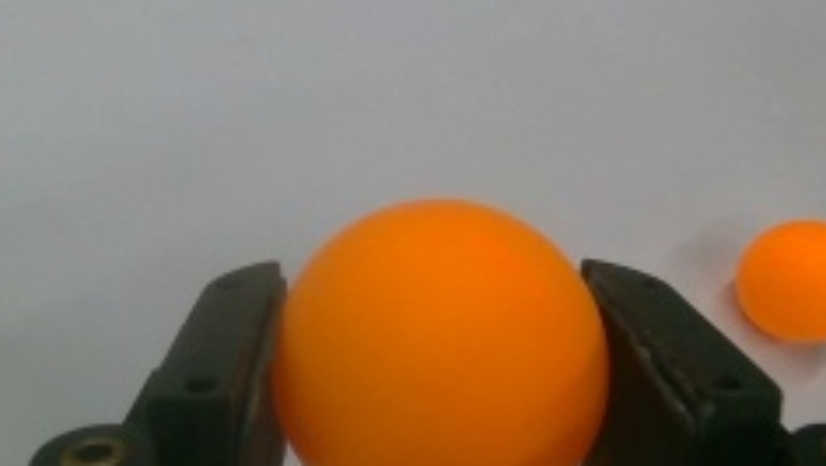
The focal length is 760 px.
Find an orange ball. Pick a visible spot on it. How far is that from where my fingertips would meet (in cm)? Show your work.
Where the fingertips would meet: at (422, 327), depth ≈ 11.4 cm
Orange ball: at (442, 359), depth ≈ 6.8 cm
Forward = object depth − fingertip depth = 6.8 − 11.4 = -4.6 cm
Right of the fingertips ≈ -0.2 cm
Down from the fingertips ≈ 0.0 cm
Straight-line distance = √(forward² + right² + down²) = √((-4.6)² + (-0.2)² + 0.0²) = 4.6 cm
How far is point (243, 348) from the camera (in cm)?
8.1
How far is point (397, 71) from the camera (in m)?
0.304
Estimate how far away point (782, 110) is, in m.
0.331
